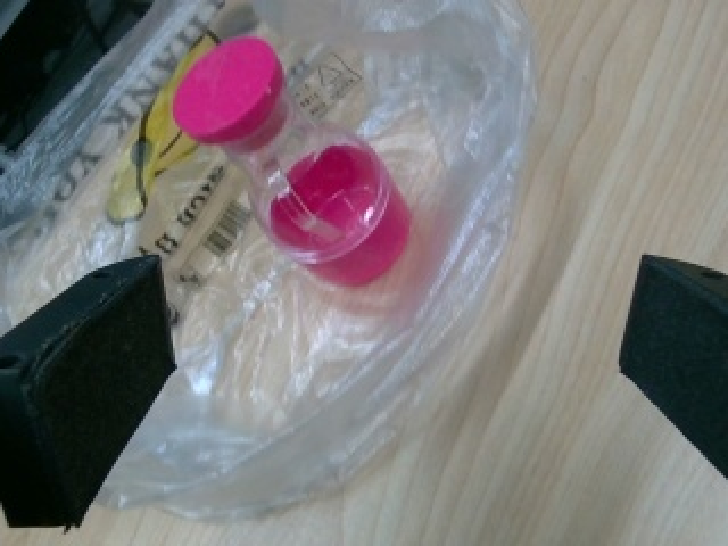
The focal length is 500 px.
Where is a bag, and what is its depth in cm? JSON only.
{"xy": [312, 358], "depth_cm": 24.8}
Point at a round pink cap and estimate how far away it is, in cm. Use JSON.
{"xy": [228, 89], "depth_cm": 16.8}
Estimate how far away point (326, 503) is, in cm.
22.1
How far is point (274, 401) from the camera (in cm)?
24.7
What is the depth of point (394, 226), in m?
0.234
